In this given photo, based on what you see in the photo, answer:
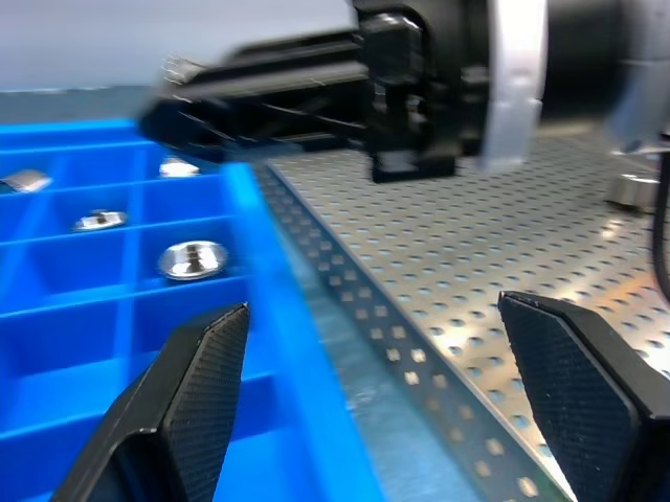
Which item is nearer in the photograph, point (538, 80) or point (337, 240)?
point (538, 80)

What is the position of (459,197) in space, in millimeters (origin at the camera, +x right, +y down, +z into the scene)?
(103, -47, 347)

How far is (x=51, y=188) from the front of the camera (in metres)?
0.239

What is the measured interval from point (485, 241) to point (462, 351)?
0.382 feet

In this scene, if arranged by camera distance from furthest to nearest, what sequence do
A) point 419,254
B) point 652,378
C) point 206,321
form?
point 419,254
point 206,321
point 652,378

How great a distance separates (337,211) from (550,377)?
234mm

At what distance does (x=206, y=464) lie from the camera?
0.238ft

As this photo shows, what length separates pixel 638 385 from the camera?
6.3cm

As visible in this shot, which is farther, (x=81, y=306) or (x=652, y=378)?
(x=81, y=306)

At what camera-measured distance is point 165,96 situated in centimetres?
11.4

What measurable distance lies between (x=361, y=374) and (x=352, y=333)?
28 millimetres

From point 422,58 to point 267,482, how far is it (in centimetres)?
14.5

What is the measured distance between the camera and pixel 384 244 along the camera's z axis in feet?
0.917

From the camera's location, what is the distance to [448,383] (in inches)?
7.40

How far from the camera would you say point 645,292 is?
26.5cm

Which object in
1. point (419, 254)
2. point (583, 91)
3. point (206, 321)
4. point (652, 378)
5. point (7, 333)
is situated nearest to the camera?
point (652, 378)

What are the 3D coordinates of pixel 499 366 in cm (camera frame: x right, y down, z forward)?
(8.0, 5.6, 20.1)

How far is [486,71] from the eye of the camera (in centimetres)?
10.2

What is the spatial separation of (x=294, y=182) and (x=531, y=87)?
244 mm

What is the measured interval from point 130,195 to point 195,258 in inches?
2.51

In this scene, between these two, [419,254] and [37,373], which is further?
[419,254]

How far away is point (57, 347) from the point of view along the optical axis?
0.572 feet

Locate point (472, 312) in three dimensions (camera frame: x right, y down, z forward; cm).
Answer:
(7.7, 3.4, 23.4)
